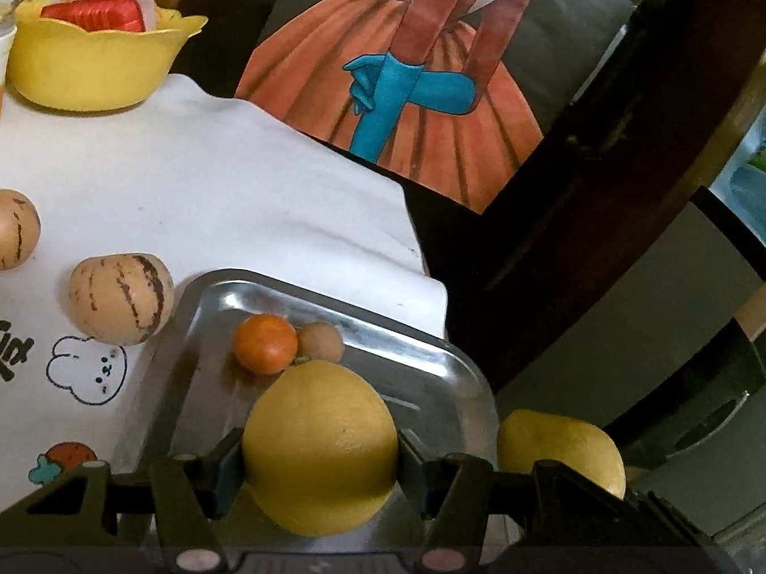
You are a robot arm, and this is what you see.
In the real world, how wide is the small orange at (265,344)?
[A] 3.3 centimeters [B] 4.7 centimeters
[A] 3.3 centimeters
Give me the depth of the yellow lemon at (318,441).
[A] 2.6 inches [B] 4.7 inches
[B] 4.7 inches
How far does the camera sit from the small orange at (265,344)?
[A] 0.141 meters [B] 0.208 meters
[B] 0.208 meters
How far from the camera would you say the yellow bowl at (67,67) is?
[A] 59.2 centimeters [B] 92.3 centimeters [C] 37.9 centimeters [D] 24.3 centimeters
[D] 24.3 centimeters
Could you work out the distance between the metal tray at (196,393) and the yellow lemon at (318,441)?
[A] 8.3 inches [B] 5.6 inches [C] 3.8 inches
[C] 3.8 inches
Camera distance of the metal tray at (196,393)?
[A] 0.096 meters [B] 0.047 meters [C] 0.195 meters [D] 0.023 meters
[C] 0.195 meters
